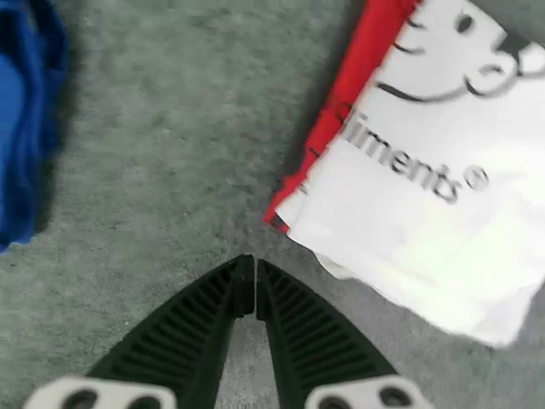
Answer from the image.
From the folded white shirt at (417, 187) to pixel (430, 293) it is 6 centimeters.
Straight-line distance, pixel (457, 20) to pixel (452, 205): 10 centimeters.
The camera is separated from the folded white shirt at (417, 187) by 22 centimeters.
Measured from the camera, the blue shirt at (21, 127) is 22 centimeters away.
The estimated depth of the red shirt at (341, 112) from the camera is 23 centimeters.
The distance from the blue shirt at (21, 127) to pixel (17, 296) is 11 centimeters.
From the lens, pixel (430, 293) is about 22 centimeters away.
